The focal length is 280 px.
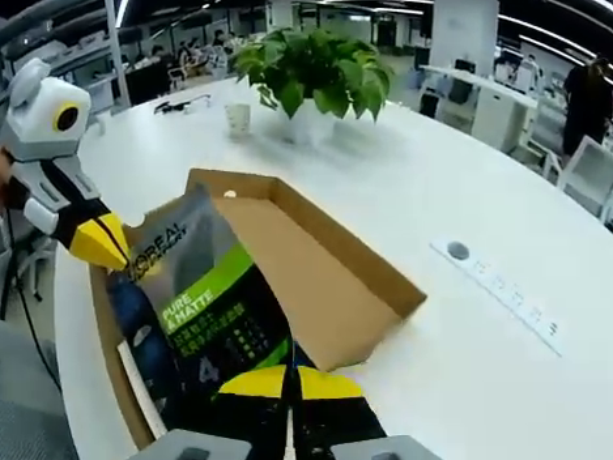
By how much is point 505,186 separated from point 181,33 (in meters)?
6.404

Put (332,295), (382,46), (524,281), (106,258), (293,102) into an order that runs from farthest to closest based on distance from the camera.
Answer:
(382,46), (293,102), (524,281), (332,295), (106,258)

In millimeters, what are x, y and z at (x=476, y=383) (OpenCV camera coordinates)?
(198, 173, 237)

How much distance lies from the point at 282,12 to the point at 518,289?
649.0 cm

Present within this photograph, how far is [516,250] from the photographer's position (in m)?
0.395

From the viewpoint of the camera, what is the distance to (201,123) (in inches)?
33.20

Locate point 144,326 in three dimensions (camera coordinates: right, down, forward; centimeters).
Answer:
(-12.2, 7.3, 17.4)

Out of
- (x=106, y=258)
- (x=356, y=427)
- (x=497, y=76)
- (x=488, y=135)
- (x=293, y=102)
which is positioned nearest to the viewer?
(x=356, y=427)

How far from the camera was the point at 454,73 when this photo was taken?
254.8 centimetres

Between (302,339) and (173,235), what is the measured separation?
0.127 meters

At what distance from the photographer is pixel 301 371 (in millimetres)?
99

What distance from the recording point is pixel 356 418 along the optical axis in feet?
0.213

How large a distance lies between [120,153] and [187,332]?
0.822 metres

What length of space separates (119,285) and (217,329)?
0.114 m

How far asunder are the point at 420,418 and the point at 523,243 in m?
0.391

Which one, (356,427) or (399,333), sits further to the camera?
(399,333)

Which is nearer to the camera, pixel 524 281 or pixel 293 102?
pixel 524 281

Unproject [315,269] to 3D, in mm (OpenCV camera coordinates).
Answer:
(11, 46, 317)

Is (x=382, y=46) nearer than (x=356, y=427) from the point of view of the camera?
No

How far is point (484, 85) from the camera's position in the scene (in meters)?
2.130

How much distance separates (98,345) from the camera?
10.27 inches

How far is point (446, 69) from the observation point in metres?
2.739

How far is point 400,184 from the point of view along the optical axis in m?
0.536
